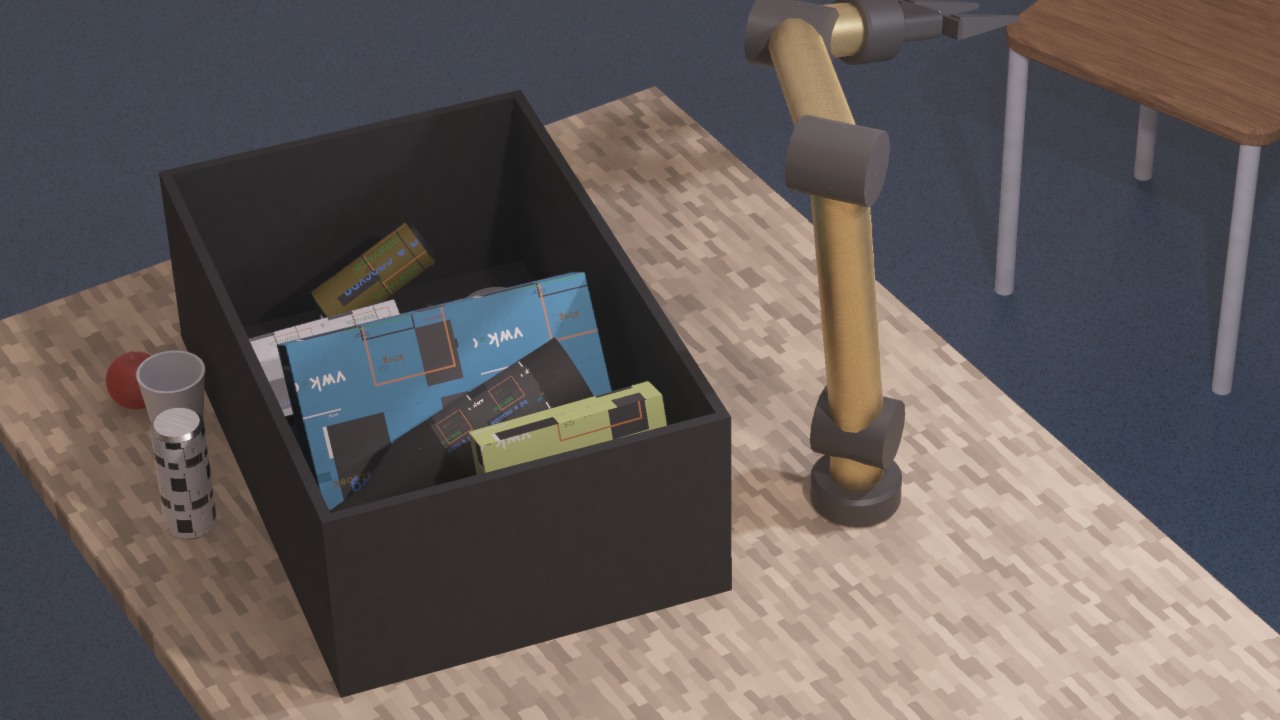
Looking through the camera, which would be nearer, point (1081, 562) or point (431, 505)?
point (431, 505)

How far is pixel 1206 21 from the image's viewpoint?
4.535 meters

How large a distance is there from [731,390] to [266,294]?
519mm

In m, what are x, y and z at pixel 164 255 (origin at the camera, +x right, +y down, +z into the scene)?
(-0.730, -0.160, 4.922)

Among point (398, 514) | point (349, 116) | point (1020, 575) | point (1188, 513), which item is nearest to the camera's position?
point (398, 514)

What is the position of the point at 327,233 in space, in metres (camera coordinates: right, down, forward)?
(-0.337, -0.136, 3.456)

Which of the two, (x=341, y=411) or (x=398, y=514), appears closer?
(x=398, y=514)

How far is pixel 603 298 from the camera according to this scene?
10.808 ft

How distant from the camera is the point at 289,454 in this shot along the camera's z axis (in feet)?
9.787

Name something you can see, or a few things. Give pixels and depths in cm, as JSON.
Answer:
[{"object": "bottle", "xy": [479, 408], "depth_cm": 311.6}]

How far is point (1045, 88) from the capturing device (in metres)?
5.236

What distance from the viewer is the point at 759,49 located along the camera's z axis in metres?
3.179

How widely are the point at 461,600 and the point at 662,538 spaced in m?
0.204

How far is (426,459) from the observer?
3.106 metres

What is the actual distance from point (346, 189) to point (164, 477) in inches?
16.75

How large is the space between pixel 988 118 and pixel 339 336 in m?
2.216

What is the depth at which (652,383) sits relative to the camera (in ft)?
10.488

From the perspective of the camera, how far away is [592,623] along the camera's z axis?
122.17 inches
